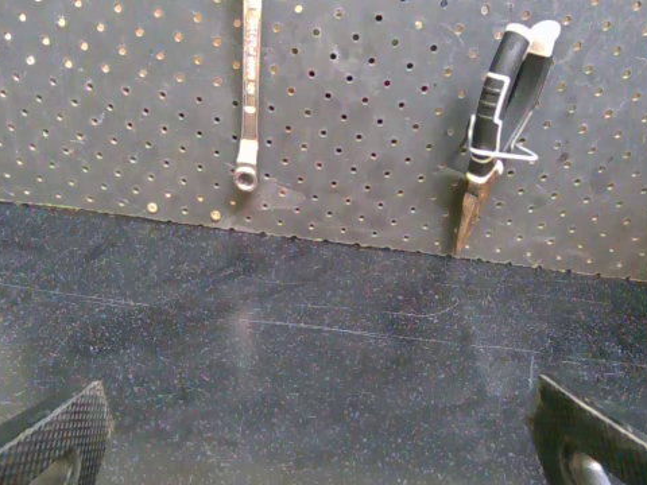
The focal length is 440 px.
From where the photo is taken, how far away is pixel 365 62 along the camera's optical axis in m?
0.29

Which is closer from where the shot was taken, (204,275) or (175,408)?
(175,408)

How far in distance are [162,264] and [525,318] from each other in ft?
0.87

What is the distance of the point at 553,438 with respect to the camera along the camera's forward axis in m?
0.09

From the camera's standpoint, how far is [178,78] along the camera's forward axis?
298 millimetres

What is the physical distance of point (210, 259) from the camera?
32.8 cm

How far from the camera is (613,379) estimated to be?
0.28m

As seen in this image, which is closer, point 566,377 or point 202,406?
point 202,406

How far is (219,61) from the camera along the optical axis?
0.29 m

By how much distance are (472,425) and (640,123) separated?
0.24 meters

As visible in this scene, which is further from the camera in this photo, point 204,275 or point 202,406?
point 204,275

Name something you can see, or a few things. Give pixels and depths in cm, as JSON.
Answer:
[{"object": "wrench", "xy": [248, 93], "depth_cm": 29.2}]

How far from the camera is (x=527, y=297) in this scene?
1.114 feet

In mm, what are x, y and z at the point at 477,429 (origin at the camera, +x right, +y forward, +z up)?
(84, 240, -102)

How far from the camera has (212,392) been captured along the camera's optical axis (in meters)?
0.24

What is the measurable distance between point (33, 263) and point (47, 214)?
64 millimetres

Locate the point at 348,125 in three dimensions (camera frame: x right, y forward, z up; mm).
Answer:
(18, 313, 83)

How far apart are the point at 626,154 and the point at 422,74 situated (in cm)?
16.1
